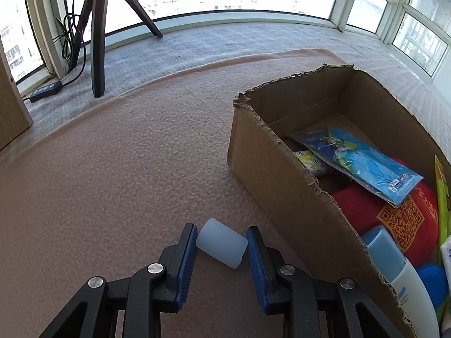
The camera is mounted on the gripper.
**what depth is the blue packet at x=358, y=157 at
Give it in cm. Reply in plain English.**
Approximately 12.4 centimeters.

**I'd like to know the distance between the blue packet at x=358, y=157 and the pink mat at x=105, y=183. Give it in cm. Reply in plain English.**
About 19.4 centimeters, straight-line.

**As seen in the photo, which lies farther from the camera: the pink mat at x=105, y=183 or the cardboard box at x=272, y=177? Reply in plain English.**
The pink mat sits farther back.

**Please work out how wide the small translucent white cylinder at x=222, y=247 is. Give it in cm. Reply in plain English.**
Best guess: 2.1 centimeters.

